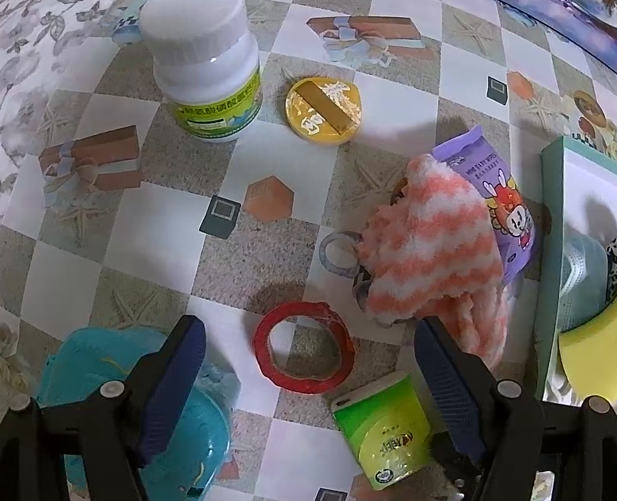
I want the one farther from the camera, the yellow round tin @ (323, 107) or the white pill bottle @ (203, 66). the yellow round tin
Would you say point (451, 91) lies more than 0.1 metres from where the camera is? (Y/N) Y
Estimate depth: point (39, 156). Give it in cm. 20.3 centimetres
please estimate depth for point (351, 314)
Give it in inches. 8.0 inches
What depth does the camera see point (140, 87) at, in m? 0.216 metres
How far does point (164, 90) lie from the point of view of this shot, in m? 0.154 metres
